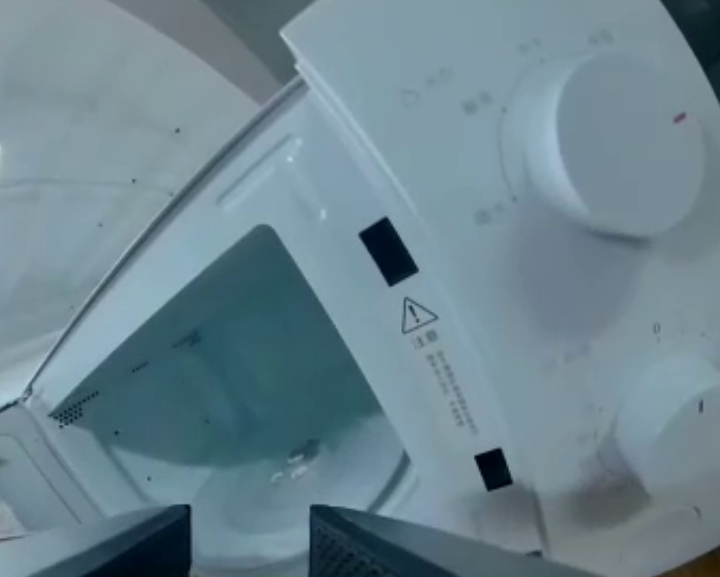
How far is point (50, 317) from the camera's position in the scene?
3.704 metres

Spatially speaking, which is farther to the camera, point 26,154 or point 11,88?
point 26,154

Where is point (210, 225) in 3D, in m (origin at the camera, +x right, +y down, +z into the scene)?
(-0.060, -0.028, 0.126)

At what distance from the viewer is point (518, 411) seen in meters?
0.101

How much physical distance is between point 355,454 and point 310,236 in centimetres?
21.0

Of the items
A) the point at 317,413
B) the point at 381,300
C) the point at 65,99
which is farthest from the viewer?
the point at 65,99

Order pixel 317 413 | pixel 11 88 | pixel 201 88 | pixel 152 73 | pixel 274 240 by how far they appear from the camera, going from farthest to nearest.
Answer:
pixel 201 88
pixel 152 73
pixel 11 88
pixel 317 413
pixel 274 240

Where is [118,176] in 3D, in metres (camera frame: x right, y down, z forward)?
(-2.784, -1.523, 3.178)

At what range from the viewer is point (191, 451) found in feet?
1.069

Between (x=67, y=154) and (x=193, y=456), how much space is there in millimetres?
3698

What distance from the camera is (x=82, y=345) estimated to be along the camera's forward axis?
152 millimetres

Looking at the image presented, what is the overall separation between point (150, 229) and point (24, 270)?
4.979m

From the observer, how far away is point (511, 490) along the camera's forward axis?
129 mm

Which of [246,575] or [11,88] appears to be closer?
[246,575]

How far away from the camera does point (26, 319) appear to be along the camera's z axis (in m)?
3.398

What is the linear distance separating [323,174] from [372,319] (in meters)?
0.056

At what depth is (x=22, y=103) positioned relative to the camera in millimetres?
1563

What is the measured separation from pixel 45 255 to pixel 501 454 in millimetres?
5039

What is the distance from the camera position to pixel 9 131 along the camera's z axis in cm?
160.6

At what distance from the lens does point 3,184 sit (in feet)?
6.003

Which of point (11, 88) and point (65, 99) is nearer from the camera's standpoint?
point (11, 88)

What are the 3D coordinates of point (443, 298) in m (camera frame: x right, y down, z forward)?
(0.029, 0.003, 0.117)

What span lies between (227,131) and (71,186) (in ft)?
7.017
